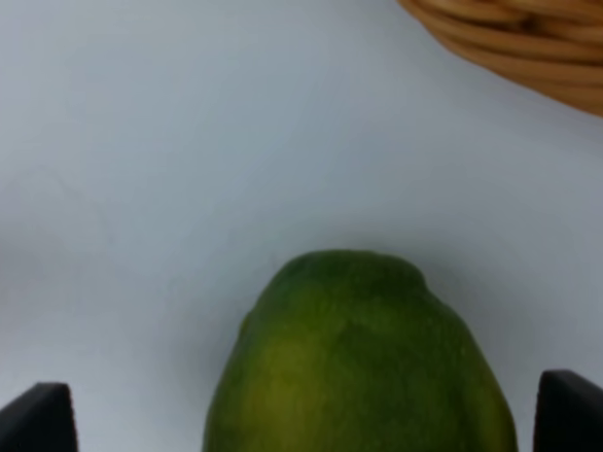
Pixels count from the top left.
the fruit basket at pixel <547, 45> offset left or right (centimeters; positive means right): 4.7
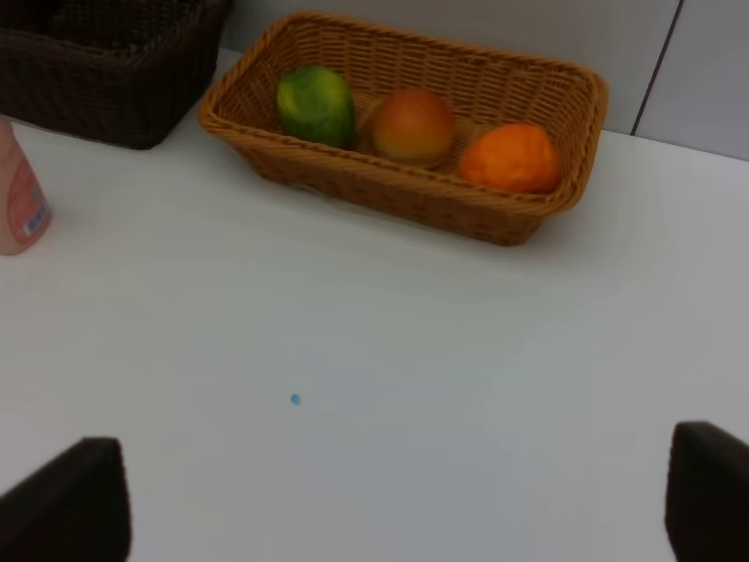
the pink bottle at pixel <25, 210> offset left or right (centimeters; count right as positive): -23.1
